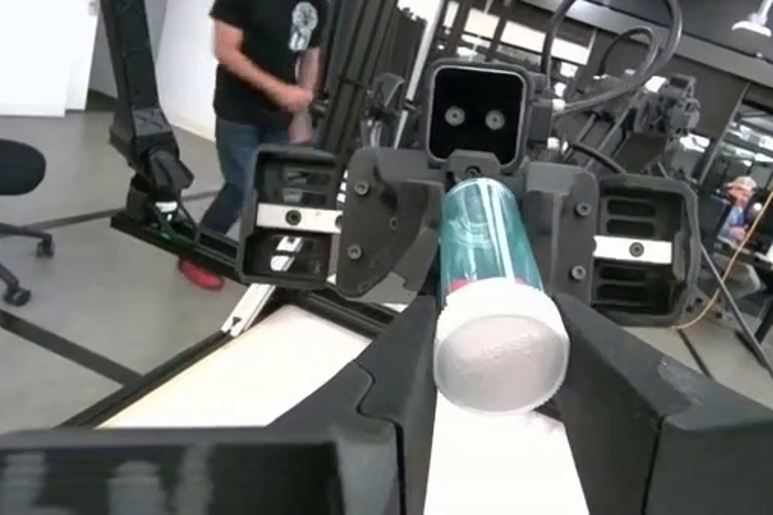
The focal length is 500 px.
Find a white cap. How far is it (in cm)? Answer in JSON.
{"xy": [499, 339], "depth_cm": 8.1}
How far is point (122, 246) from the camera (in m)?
2.424
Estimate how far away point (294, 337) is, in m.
0.590
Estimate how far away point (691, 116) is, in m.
0.436
